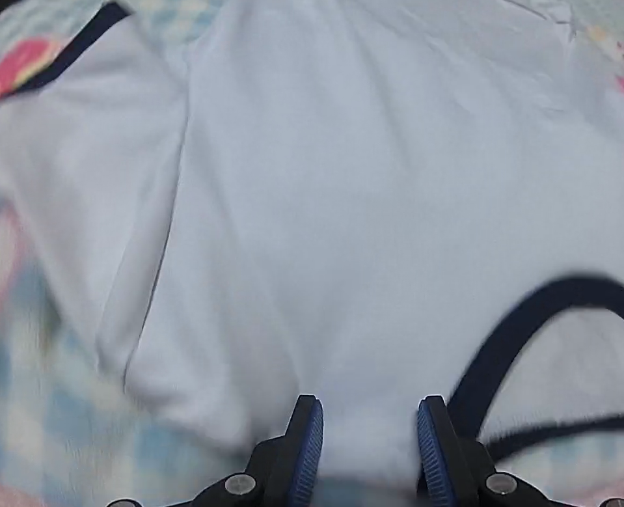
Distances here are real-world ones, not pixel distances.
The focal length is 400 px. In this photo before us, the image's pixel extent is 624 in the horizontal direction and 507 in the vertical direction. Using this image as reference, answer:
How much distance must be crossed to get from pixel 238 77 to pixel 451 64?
130 millimetres

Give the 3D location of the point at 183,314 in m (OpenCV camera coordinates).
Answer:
(-0.038, 0.017, 0.114)

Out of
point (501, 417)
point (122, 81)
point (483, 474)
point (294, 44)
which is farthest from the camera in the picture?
point (294, 44)

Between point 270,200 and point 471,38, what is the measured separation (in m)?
0.235

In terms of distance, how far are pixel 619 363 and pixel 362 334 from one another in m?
0.123

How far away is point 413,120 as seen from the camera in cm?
17.2

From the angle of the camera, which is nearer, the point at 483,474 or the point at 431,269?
the point at 483,474

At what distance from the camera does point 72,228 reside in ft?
0.379

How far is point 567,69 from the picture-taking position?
293 mm

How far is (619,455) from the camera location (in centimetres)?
12.0

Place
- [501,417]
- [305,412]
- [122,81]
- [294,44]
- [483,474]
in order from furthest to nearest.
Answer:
1. [294,44]
2. [122,81]
3. [501,417]
4. [305,412]
5. [483,474]

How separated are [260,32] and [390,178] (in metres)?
0.112

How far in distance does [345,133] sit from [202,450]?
12.6 centimetres

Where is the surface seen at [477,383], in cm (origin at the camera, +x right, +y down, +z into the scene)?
(5.5, 4.3, 12.2)

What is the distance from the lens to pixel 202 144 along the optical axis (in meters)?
0.142

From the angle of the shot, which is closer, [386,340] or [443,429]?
[443,429]

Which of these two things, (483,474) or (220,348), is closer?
(483,474)

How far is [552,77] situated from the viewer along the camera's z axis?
267 millimetres

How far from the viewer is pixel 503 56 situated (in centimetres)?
25.8

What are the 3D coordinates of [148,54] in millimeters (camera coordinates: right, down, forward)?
(-78, -94, 161)

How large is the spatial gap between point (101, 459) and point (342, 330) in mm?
85

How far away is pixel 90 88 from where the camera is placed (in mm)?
146

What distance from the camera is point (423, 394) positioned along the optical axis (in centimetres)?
11.7
